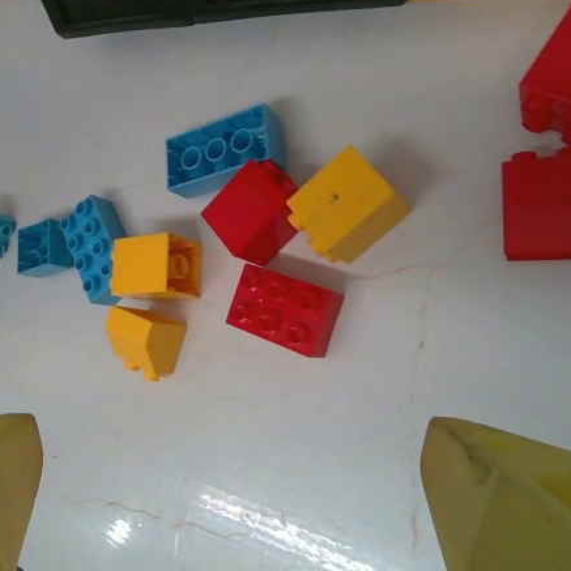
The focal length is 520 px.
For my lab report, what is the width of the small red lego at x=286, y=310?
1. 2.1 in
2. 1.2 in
2
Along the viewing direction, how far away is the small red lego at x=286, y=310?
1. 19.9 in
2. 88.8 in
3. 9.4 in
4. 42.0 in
3
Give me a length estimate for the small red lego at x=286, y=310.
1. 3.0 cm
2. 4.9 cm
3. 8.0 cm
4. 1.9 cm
2
